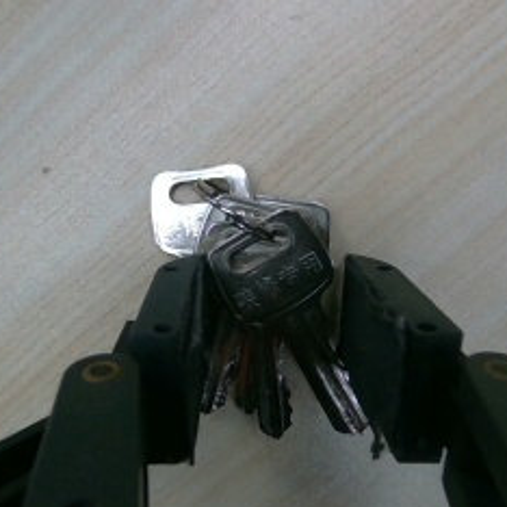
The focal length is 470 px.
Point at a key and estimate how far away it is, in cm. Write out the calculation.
Location: (271, 287)
Edges: (254, 235), (361, 430)
Apparent size = sqrt((361 - 254)^2 + (430 - 235)^2) = 222 px
Actual size: about 4.6 cm
Distance = focal length * actual size / apparent size = 470 * 4.6 / 222 = 9.7 cm
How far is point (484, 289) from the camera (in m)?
0.11
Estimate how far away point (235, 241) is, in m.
0.09
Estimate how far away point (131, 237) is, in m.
0.11
